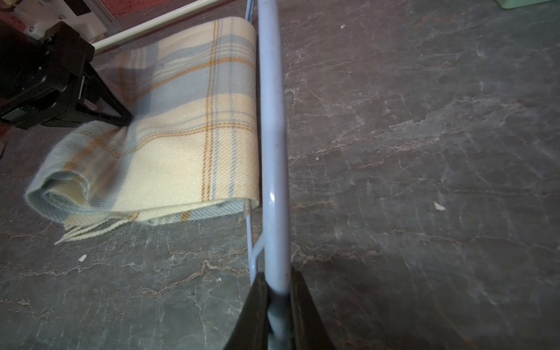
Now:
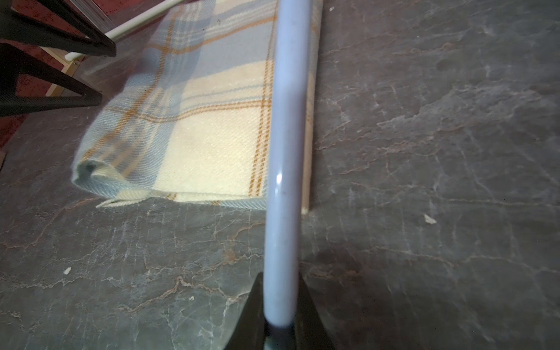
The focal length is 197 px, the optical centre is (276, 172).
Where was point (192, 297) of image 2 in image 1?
[219, 279]
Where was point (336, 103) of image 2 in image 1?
[351, 108]
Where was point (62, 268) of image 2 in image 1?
[77, 256]
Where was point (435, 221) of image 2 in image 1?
[444, 208]
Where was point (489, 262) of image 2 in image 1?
[491, 241]
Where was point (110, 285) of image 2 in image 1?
[132, 270]
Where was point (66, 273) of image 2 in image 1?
[81, 260]
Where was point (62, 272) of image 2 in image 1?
[77, 259]
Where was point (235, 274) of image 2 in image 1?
[262, 257]
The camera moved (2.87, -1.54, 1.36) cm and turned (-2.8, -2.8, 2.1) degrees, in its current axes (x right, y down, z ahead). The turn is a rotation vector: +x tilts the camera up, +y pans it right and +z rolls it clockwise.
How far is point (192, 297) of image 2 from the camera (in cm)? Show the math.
In image 1: (219, 279)
Lens distortion: small, but non-square pixels can throw off triangulation
Depth ≈ 14.7 cm
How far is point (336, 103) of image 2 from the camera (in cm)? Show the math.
In image 1: (351, 108)
Lens distortion: small
Without the rotation = (351, 108) rotated by (2.8, 2.8, -2.1) degrees = (361, 93)
Parallax in x = 361 - 336 = 25 px
Pixels from centre = 361 - 276 = 85 px
Depth = (focal length × move right - pixels from centre × move ahead) / parallax = (197 × 2.87 - 85 × 1.36) / 25 = (565.39 - 115.6) / 25 = 449.79 / 25 = 18.0 cm
